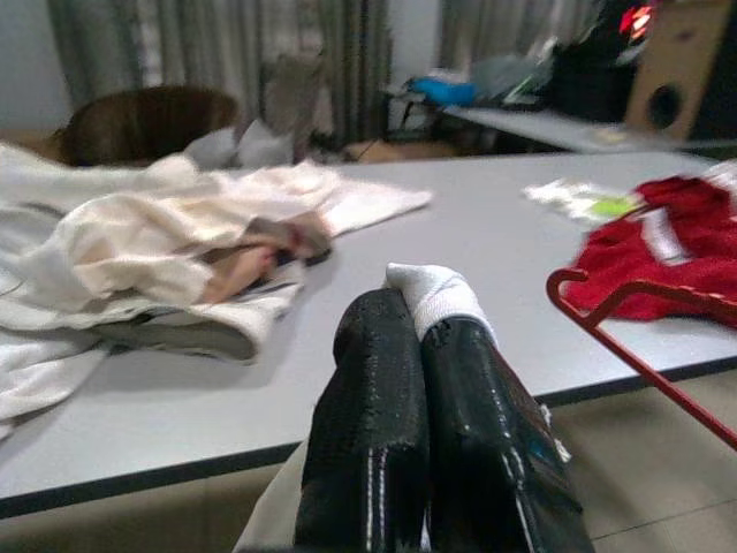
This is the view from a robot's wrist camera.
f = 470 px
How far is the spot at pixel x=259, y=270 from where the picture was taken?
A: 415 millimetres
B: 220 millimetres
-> A: 415 millimetres
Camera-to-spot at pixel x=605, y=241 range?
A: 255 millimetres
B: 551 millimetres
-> B: 551 millimetres
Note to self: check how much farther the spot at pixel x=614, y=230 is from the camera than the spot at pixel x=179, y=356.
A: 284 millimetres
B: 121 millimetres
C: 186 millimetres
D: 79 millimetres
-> C: 186 millimetres
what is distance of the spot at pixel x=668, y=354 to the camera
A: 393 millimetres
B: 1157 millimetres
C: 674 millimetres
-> A: 393 millimetres
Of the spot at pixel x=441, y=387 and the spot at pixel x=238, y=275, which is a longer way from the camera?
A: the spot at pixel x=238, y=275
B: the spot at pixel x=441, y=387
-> A: the spot at pixel x=238, y=275
